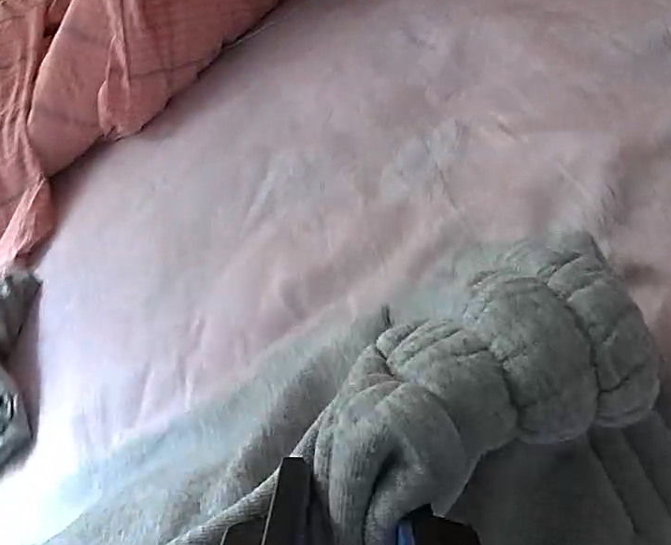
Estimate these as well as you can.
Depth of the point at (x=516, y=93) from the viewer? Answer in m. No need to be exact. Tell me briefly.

The point at (x=516, y=93) has a depth from the camera of 0.36 m.

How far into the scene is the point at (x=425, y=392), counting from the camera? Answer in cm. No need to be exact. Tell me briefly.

From where the picture was taken, the point at (x=425, y=392) is about 10 cm away.

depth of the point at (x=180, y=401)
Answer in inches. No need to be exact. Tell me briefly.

The depth of the point at (x=180, y=401) is 16 in.

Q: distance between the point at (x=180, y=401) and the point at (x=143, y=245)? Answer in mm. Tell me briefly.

As the crow flies, the point at (x=180, y=401) to the point at (x=143, y=245) is 200 mm.

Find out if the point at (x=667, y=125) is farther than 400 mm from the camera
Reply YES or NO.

NO

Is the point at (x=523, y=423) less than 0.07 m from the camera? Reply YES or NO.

NO

